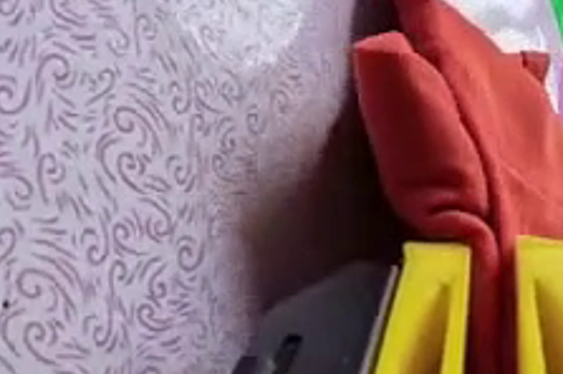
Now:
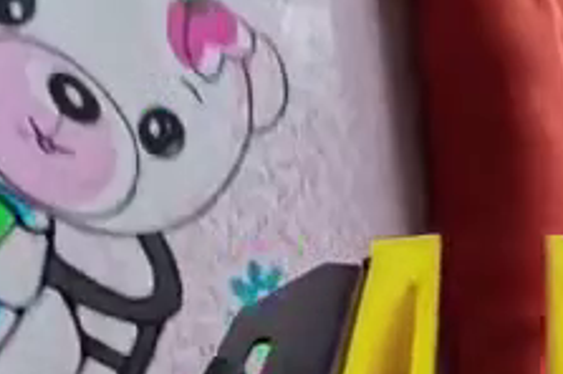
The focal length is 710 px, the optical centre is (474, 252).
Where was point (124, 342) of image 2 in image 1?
out of view
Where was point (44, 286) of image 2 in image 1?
out of view
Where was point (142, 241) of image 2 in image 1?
out of view
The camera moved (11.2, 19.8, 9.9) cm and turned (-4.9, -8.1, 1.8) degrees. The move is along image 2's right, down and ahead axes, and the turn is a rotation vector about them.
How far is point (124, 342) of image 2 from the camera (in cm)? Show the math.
Same point in image 1: out of view, so can't triangulate
Depth by eye ≈ 16.1 cm
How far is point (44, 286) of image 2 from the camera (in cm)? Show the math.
Same point in image 1: out of view, so can't triangulate
Depth by eye ≈ 14.3 cm
